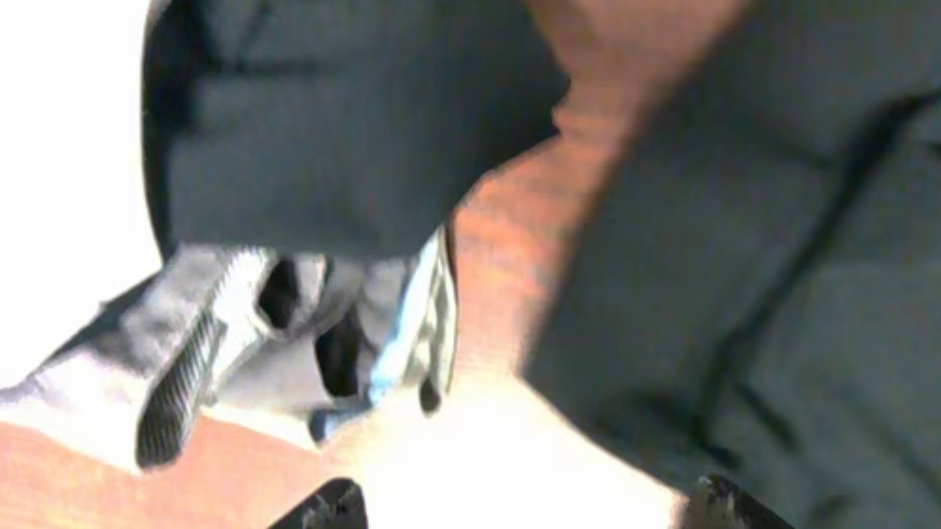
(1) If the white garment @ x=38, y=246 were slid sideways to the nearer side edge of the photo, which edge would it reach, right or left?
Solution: left
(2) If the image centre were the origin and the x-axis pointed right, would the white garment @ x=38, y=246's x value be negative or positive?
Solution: negative
